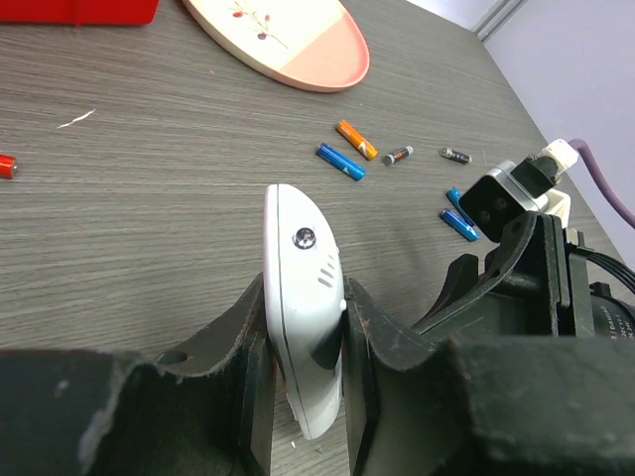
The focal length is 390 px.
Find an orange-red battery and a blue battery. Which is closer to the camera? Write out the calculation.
Orange-red battery: at (7, 163), depth ≈ 17.9 cm
Blue battery: at (327, 153), depth ≈ 31.0 cm
Depths: 17.9 < 31.0
Closer: orange-red battery
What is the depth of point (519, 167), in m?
0.24
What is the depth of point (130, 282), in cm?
19.2
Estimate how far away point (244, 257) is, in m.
0.23
